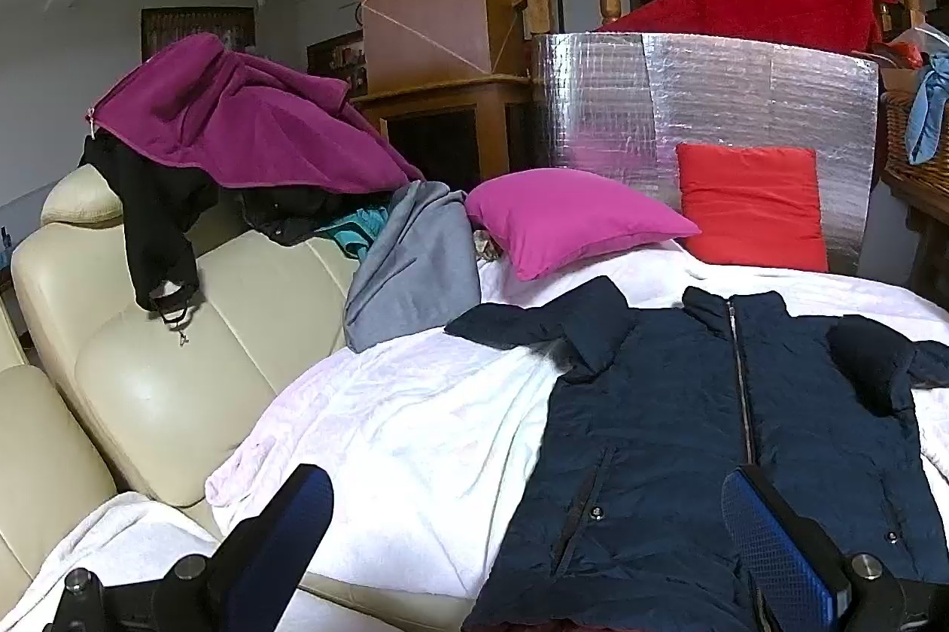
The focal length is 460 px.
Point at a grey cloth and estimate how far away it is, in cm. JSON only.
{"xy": [418, 276], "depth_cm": 81.7}
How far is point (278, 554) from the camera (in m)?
0.07
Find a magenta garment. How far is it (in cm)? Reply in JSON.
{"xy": [246, 120], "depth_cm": 58.5}
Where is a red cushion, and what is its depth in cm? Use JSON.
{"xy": [752, 205], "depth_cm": 101.7}
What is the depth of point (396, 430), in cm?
54.1
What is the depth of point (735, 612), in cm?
25.5
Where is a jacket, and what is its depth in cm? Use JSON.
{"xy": [618, 548], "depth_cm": 34.6}
